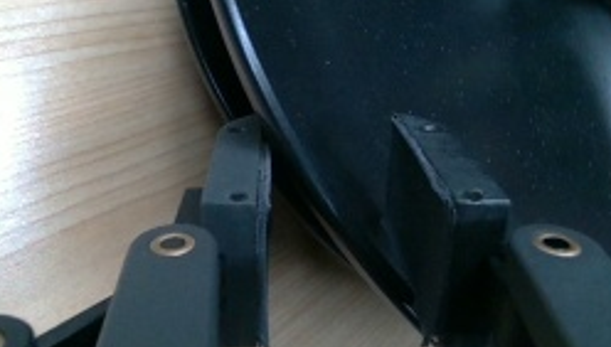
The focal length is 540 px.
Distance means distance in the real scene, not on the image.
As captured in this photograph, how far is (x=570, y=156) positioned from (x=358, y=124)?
0.341 ft

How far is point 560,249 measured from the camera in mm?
73

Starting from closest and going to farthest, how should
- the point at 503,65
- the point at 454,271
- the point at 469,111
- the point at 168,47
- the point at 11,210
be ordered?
the point at 454,271 → the point at 11,210 → the point at 168,47 → the point at 469,111 → the point at 503,65

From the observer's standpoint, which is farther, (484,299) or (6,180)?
(6,180)

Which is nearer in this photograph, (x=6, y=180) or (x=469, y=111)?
(x=6, y=180)

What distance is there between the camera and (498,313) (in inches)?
2.99

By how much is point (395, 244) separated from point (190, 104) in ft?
0.264

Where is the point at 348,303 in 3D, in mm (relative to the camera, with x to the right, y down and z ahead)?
(13, 39, 165)

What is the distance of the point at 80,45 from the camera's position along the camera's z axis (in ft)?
0.467

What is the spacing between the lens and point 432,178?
0.083 meters

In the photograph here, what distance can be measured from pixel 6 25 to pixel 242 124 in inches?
3.01

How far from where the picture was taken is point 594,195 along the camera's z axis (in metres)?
0.201

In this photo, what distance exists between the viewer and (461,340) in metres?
0.084

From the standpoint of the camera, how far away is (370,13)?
17.2 cm

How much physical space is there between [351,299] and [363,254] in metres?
0.074

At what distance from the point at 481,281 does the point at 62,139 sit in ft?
0.336

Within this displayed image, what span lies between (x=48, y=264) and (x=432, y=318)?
8.4 cm

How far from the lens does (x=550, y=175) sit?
194 mm

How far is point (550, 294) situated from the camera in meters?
0.063

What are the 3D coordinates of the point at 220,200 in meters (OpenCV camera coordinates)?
(-0.012, 0.004, 0.076)

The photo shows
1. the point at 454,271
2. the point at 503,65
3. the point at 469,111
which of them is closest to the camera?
the point at 454,271

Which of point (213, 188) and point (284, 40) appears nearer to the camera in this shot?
point (213, 188)

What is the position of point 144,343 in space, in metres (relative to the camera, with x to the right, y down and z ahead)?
(-0.016, 0.017, 0.055)
